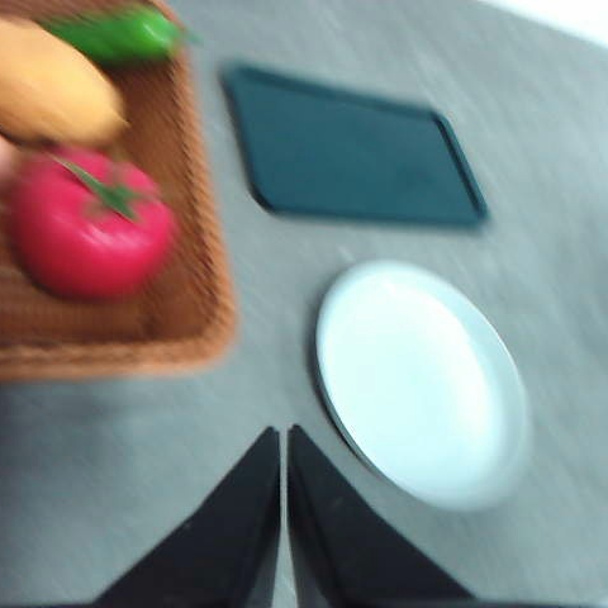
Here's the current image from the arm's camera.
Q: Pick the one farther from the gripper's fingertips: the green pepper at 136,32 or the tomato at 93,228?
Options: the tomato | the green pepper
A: the green pepper
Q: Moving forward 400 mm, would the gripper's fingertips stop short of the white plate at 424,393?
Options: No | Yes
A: No
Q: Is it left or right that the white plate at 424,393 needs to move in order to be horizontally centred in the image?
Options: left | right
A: left
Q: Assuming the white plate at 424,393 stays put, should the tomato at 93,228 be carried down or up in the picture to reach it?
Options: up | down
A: down
